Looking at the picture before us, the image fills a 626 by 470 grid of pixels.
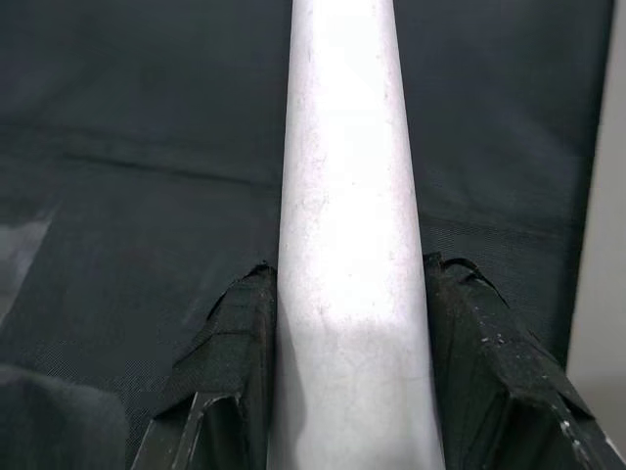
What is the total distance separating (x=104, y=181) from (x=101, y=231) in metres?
0.019

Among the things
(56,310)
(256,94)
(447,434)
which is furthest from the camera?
(256,94)

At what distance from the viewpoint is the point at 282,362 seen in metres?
0.081

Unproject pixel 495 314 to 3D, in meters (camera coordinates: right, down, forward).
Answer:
(0.032, 0.015, 0.069)

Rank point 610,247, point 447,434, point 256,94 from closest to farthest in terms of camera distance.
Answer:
point 447,434, point 610,247, point 256,94

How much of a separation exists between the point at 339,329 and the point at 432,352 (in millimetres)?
21

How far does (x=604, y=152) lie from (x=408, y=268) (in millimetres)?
68

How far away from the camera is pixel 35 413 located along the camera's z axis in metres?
0.109

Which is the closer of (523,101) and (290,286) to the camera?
(290,286)

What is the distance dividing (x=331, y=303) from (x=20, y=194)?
0.407ft

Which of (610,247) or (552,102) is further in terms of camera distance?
(552,102)

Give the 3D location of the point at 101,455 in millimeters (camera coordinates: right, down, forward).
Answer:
(-56, 59, 104)

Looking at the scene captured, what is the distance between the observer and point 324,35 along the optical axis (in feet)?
0.362

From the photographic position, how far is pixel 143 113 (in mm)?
148

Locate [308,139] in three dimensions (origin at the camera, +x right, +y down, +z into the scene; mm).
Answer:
(-1, -23, 99)

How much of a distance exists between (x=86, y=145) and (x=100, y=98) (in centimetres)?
2.1

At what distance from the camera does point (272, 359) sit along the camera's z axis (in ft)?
0.264

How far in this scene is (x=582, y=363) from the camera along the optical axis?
0.090m

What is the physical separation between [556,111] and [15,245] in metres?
0.188

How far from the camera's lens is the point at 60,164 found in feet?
0.465

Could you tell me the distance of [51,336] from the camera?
117 millimetres

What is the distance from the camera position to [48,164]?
14.2 centimetres
